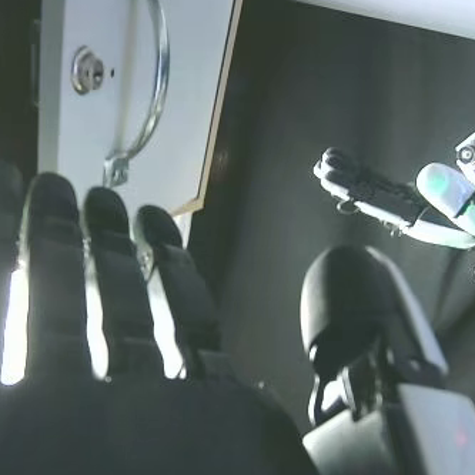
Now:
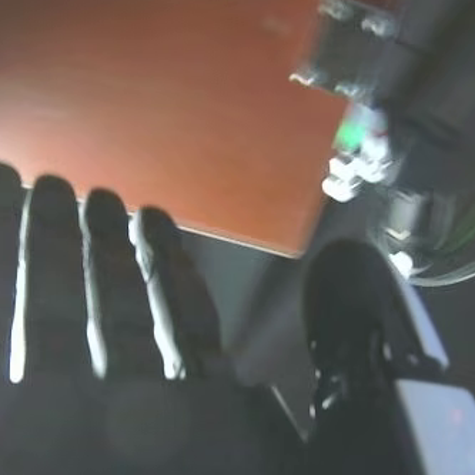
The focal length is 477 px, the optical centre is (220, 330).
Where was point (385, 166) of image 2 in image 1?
out of view
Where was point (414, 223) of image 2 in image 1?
out of view
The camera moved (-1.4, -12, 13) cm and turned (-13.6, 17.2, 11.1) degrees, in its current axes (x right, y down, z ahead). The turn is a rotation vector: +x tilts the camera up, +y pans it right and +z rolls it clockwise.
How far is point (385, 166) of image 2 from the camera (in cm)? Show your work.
Same point in image 1: out of view, so can't triangulate
Estimated depth: about 43.9 cm
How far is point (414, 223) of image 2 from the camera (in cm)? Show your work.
Same point in image 1: out of view, so can't triangulate
Estimated depth: about 47.9 cm
